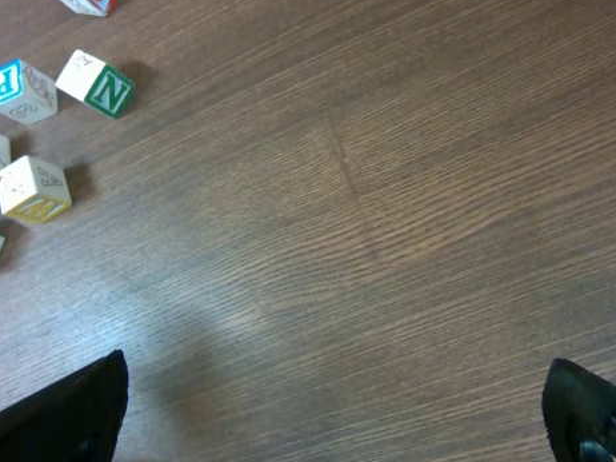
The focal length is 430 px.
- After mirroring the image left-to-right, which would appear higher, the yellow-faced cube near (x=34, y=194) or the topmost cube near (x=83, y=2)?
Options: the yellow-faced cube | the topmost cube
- the topmost cube
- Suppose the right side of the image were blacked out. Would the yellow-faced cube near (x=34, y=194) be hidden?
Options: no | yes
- no
